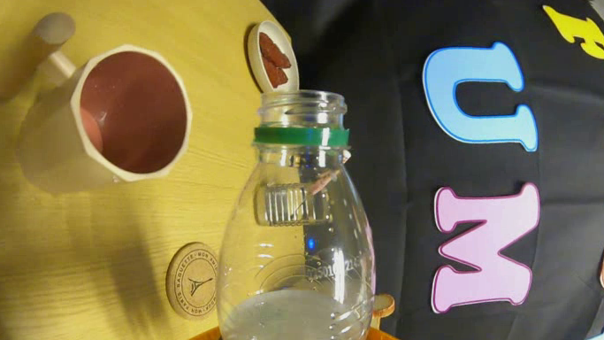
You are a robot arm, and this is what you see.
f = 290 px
Q: Give me the range from the camera to the small dish. Round it. Reply in plain English.
A: It's about 60 cm away.
Q: Is the point at (333, 161) in front of the black cloth wall at (394, 12), as seen from the camera? Return a boolean.
A: true
